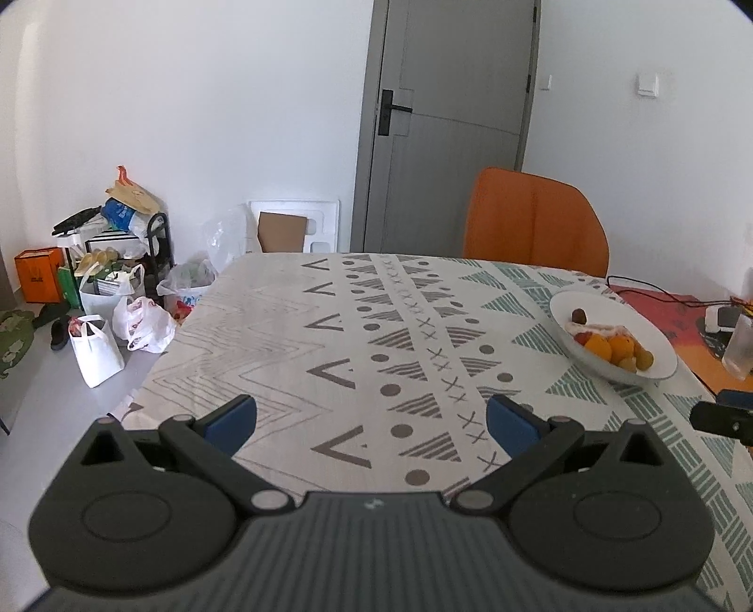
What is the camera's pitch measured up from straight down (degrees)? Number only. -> 60
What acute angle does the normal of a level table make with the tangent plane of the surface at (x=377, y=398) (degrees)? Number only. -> 90
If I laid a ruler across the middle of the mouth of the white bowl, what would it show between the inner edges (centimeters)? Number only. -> 19.2
